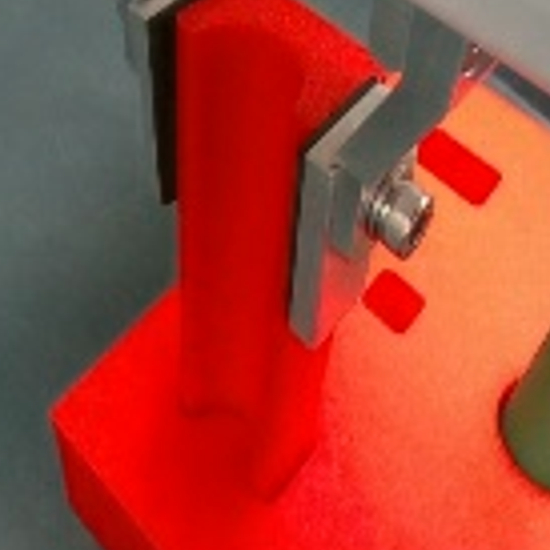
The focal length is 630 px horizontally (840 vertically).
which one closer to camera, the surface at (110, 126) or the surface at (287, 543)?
surface at (287, 543)
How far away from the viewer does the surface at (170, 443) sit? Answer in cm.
19.7
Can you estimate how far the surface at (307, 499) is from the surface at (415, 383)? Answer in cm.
5.4
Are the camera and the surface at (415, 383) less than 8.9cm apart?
no
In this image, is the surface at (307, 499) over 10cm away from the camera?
yes
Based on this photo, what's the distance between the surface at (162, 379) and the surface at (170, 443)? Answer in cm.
1.9
